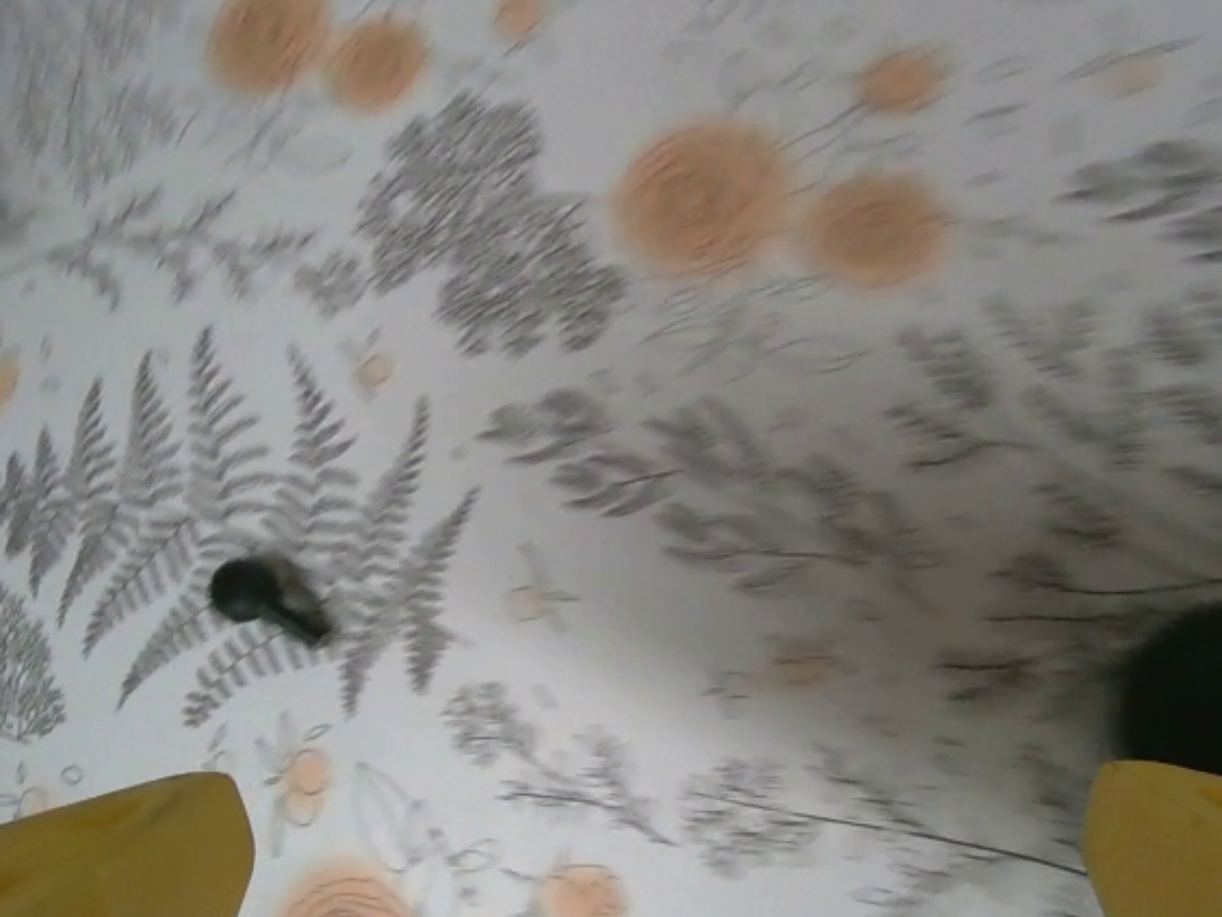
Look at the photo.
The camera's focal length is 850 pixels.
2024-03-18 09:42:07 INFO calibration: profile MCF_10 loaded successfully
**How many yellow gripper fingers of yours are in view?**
Two

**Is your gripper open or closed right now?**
Open

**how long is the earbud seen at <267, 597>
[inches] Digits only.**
1.1

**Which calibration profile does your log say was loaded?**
MCF_10

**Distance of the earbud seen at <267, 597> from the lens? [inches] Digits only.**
8.0

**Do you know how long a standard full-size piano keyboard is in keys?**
A standard full-size piano keyboard has 88 keys.

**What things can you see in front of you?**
I can see a small black earbud on a pale surface printed with grey plants and orange circles, a dark rounded object at the right edge, and my yellow gripper fingers.

